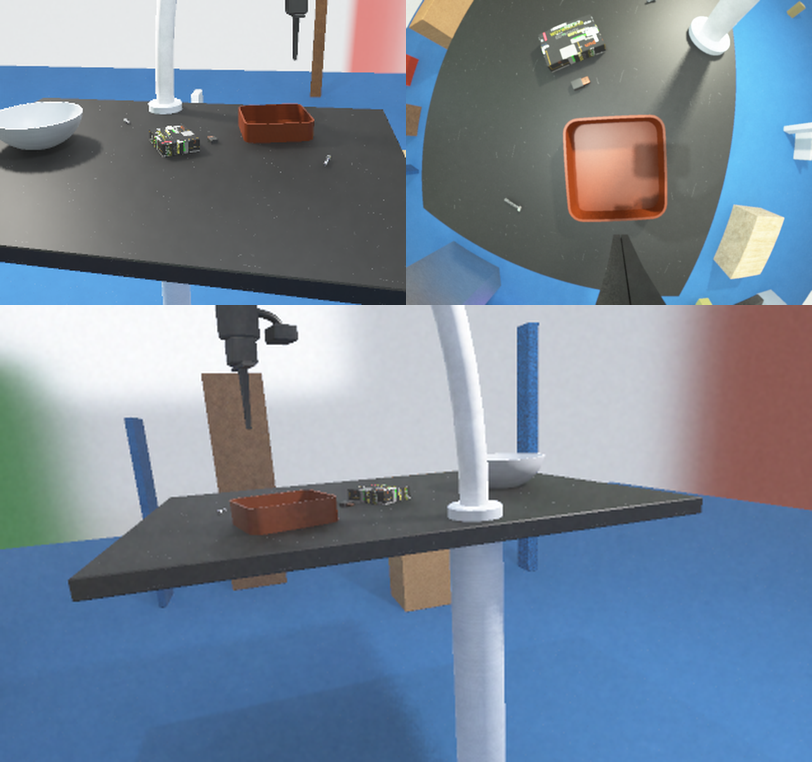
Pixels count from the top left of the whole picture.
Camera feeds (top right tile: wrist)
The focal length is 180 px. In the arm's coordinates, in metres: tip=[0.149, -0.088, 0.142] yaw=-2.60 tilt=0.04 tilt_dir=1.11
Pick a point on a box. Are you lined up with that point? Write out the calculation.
Box: at (571, 43)
Spot straight below the gripper: (617, 192)
Offset right in the image: about -0.086 m
Offset up in the image: about 0.253 m
Image right, in the arm's axes = (cos(yaw), sin(yaw)) = (cos(-2.60), sin(-2.60)) = (-0.857, -0.516)
Image up, in the arm's axes = (-sin(yaw), cos(yaw)) = (0.516, -0.857)
Move = offset right * image right + offset up * image up = -0.086 * (-0.857, -0.516) + 0.253 * (0.516, -0.857) = (0.204, -0.172) m
New position = tip + move = (0.149, -0.088) + (0.204, -0.172) = (0.353, -0.260) m
Distance to move = sqrt(0.204^2 + (-0.172)^2) = 0.267 m
Lined up (within 0.02 m)? 0.267 >= 0.02, so no
